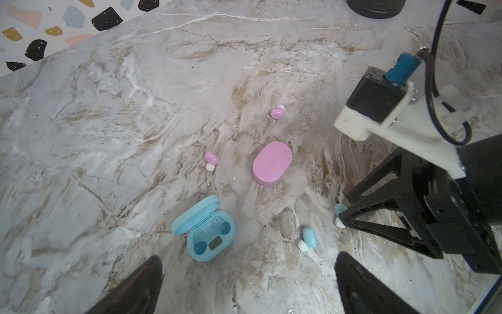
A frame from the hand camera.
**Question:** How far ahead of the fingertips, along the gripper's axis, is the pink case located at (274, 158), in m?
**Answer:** Around 0.145 m

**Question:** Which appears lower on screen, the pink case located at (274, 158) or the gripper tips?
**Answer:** The gripper tips

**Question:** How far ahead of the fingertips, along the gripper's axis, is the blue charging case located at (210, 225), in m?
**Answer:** Around 0.097 m

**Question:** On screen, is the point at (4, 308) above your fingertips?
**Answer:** No

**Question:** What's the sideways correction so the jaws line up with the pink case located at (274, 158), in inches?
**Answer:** 1.5 in right

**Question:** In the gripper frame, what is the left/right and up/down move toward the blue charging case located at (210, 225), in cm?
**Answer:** 4.3 cm left and 6.5 cm down

